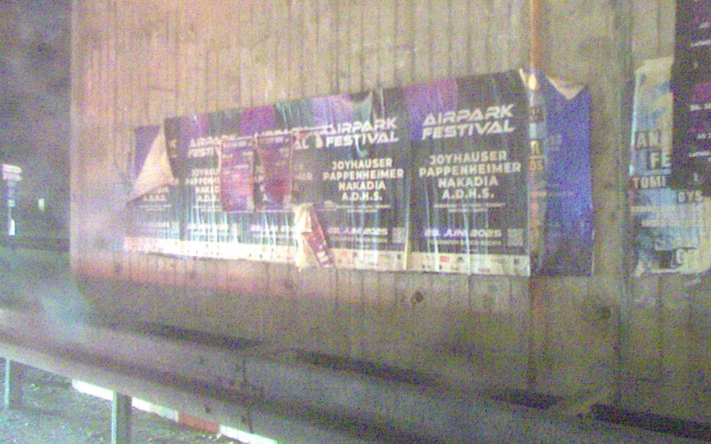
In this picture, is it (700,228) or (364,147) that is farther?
(364,147)

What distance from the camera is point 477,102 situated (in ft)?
9.54

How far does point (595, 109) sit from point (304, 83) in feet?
5.02

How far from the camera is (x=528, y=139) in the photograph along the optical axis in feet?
9.06

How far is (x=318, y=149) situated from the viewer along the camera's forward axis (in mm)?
3475

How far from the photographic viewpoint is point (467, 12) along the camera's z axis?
294 centimetres

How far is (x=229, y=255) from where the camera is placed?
3.90 m

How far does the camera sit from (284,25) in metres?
3.61

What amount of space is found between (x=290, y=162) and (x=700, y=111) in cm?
198

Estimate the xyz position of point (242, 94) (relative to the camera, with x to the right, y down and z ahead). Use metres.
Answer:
(-0.64, -0.71, 3.81)

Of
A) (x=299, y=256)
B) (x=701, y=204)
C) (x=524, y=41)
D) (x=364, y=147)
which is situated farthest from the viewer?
(x=299, y=256)

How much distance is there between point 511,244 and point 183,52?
2460 millimetres

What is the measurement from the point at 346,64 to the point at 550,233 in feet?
4.28

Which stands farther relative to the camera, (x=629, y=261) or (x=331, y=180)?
(x=331, y=180)

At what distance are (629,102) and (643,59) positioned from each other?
16 centimetres

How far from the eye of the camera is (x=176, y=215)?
4.17 metres

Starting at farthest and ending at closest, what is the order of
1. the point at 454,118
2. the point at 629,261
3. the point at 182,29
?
1. the point at 182,29
2. the point at 454,118
3. the point at 629,261

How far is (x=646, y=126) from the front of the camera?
2.49 meters

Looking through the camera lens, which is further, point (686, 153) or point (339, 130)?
point (339, 130)

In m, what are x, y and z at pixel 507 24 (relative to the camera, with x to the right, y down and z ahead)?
(0.63, -0.80, 2.80)

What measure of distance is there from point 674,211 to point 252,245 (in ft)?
7.20

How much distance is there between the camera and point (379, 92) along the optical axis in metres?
3.20

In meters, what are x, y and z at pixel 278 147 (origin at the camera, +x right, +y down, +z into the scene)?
(-0.42, -0.39, 3.67)
